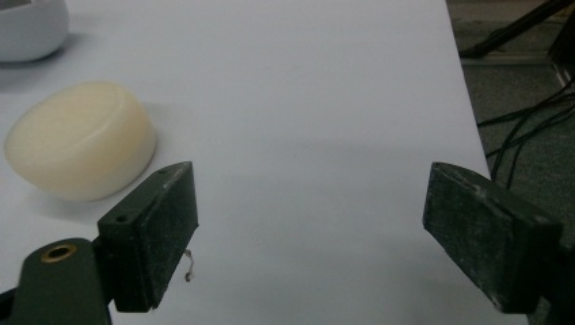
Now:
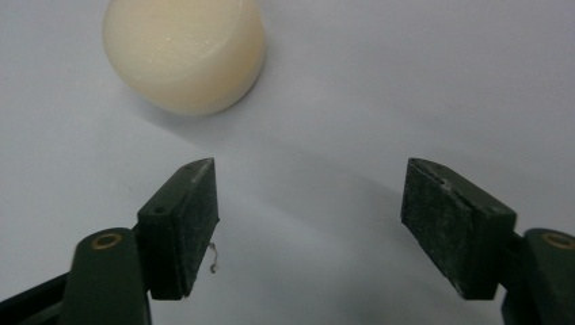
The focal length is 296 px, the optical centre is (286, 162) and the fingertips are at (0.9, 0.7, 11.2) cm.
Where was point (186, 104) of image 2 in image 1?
[77, 183]
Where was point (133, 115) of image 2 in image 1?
[34, 216]
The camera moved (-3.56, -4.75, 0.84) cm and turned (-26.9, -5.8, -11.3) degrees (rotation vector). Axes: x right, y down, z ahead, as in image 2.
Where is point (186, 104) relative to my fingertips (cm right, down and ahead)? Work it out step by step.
Match in image 1: (77, 183)
Lens distortion: small
With the camera's turn undone = (77, 183) rotated by (26.9, 5.8, 11.3) degrees = (113, -1)
Shift in y = -1 - 104 = -105 px
Pixels from centre = -1 - 162 = -163 px
Depth = (focal length * move down - pixels from centre * move ahead) / shift = (296 * (-4.75) - (-163) * 0.84) / (-105) = (-1406 - (-136.92)) / (-105) = -1269.08 / (-105) = 12.1 cm
Right of the camera = (x - centre x) * depth / focal length = (186 - 286) * 12.1 / 296 = -4.1 cm
Down from the camera = (y - centre y) * depth / focal length = (104 - 162) * 12.1 / 296 = -2.4 cm
Offset = (right, down, depth) - fingertips = (-4.1, -2.4, 12.1) - (0.9, 0.7, 11.2) = (-5.0, -3.1, 0.9) cm
Is that point where the fingertips would close? no
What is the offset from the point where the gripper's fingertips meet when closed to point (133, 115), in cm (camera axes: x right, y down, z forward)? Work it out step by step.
Match in image 1: (34, 216)
Lens distortion: small
With the camera's turn undone = (34, 216) rotated by (26.9, 5.8, 11.3) degrees = (76, 28)
Shift in y = 28 - 115 = -87 px
Pixels from centre = 28 - 162 = -134 px
Depth = (focal length * move down - pixels from centre * move ahead) / shift = (296 * (-4.75) - (-134) * 0.84) / (-87) = (-1406 - (-112.56)) / (-87) = -1293.44 / (-87) = 14.9 cm
Right of the camera = (x - centre x) * depth / focal length = (133 - 286) * 14.9 / 296 = -7.7 cm
Down from the camera = (y - centre y) * depth / focal length = (115 - 162) * 14.9 / 296 = -2.4 cm
Offset = (right, down, depth) - fingertips = (-7.7, -2.4, 14.9) - (0.9, 0.7, 11.2) = (-8.6, -3.1, 3.7) cm
Is that point where the fingertips would close? no
